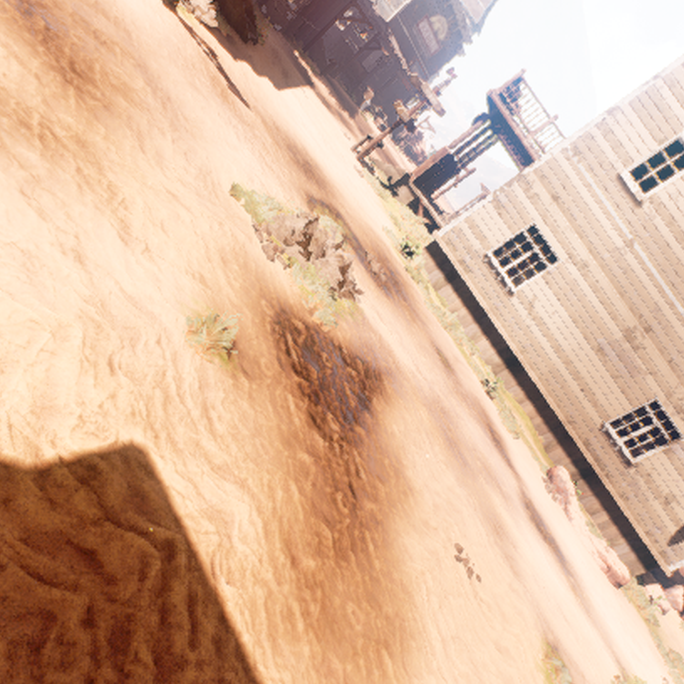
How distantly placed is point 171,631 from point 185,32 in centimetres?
1017

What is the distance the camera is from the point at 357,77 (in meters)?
33.1

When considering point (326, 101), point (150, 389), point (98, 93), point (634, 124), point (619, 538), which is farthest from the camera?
point (326, 101)

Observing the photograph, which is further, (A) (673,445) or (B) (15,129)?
(A) (673,445)

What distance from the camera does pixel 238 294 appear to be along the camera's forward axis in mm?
5330

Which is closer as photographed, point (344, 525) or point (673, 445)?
point (344, 525)

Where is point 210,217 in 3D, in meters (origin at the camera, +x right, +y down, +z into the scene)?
(-1.44, -1.34, 5.78)

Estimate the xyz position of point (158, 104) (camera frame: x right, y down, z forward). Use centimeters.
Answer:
(-229, -292, 660)

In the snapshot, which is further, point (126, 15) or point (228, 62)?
point (228, 62)

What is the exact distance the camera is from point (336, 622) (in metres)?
3.66

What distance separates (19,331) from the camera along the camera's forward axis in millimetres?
2801

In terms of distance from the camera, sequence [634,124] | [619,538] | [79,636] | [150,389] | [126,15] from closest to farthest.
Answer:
[79,636], [150,389], [126,15], [634,124], [619,538]

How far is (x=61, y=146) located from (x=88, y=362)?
2.18m

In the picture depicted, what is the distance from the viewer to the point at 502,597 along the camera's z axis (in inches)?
255

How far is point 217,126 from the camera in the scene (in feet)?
26.5

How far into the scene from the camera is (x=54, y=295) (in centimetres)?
319

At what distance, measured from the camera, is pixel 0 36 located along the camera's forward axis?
4469 millimetres

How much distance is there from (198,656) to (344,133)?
67.0ft

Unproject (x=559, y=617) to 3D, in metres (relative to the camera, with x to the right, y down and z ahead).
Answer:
(3.25, 4.18, 8.22)

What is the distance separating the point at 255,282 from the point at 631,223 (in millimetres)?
12976

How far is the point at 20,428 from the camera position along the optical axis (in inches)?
97.5

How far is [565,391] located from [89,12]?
14.8 m

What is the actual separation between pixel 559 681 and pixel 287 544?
4679 mm
